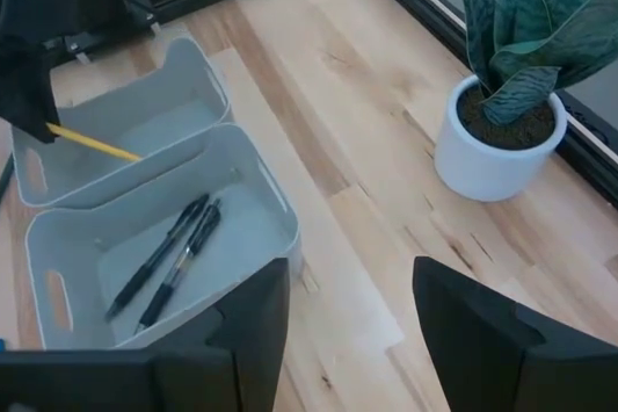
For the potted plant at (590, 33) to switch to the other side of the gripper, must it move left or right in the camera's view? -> left
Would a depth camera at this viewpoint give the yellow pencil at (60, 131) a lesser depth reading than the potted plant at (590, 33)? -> no
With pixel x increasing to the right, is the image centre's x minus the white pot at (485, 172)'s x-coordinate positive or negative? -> negative
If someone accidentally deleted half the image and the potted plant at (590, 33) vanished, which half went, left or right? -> right
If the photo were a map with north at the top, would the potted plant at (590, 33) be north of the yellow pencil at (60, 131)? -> yes
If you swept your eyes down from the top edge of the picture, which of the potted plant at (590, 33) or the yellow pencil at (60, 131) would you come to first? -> the potted plant
